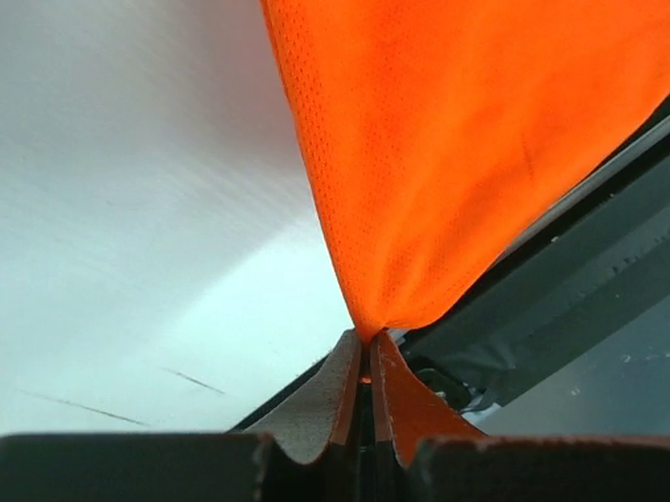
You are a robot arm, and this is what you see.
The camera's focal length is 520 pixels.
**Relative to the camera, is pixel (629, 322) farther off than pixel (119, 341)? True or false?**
True.

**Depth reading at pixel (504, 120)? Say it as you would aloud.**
Nineteen centimetres.

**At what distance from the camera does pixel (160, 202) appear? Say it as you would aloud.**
Twenty centimetres.

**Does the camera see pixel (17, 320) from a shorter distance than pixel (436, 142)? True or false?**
False.

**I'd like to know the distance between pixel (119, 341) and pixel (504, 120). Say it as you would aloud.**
Nineteen centimetres.

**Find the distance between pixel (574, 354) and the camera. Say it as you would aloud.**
Thirty-five centimetres.

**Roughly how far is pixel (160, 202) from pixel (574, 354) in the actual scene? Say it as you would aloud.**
Twenty-nine centimetres.

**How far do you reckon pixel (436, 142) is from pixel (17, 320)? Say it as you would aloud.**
Eighteen centimetres.

